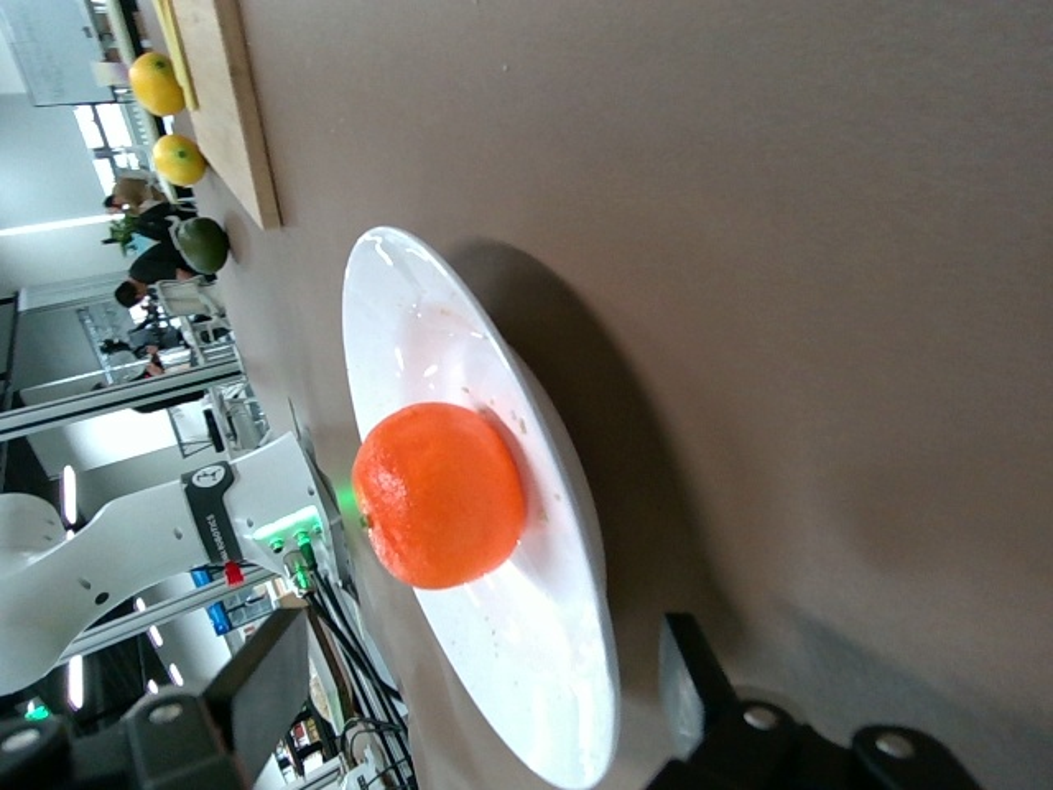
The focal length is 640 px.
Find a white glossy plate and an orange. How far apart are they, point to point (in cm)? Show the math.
White glossy plate: at (524, 634), depth ~ 26.7 cm
Orange: at (436, 486), depth ~ 21.7 cm
Offset across the image ~ 7.5 cm
Depth offset = 26.7 - 21.7 = 5.0 cm
Total distance = sqrt(offset across the image**2 + depth offset**2) = sqrt(7.5**2 + 5.0**2) = 9.0 cm
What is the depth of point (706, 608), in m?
0.18
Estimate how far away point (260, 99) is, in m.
0.47
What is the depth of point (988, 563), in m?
0.11
